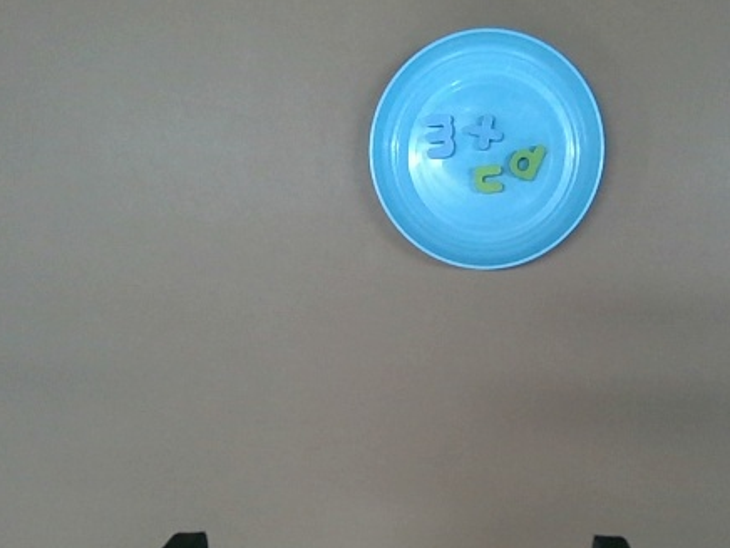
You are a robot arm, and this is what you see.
true width of the blue plate seen at column 561, row 94: 200 millimetres
estimated depth of the blue plate seen at column 561, row 94: 553 millimetres
